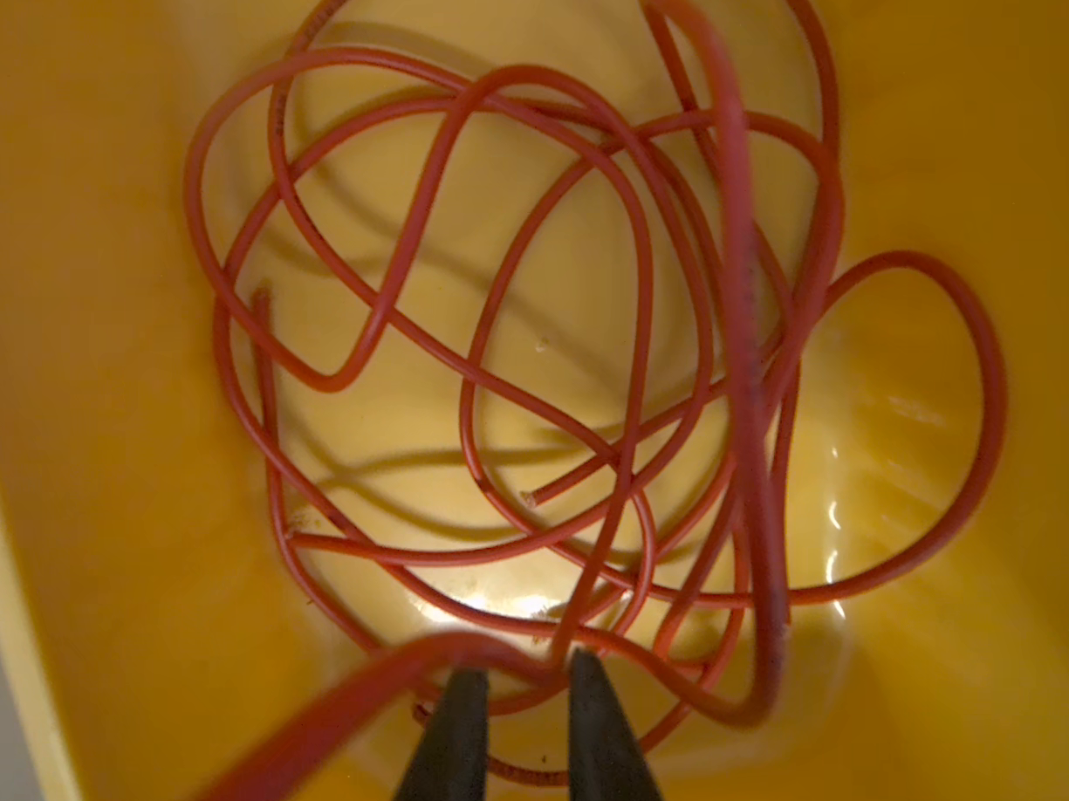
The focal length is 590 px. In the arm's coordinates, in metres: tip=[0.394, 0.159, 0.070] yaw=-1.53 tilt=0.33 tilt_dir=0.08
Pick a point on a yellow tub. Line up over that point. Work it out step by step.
Yellow tub: pixel (42, 304)
Where the gripper would land: (521, 546)
Error right in the picture ≈ -0.072 m
Error up in the picture ≈ 0.057 m
Picture right, in the arm's axes = (cos(yaw), sin(yaw)) = (cos(-1.53), sin(-1.53)) = (0.041, -0.999)
Picture up, in the arm's axes = (-sin(yaw), cos(yaw)) = (0.999, 0.041)
Move = error right × picture right + error up × picture up = -0.072 × (0.041, -0.999) + 0.057 × (0.999, 0.041) = (0.054, 0.074) m
Goal = tip + move = (0.394, 0.159) + (0.054, 0.074) = (0.448, 0.233) m
Distance to move = √(0.054² + 0.074²) = 0.092 m
Already lined up (within 0.02 m)? 0.092 ≥ 0.02, so no
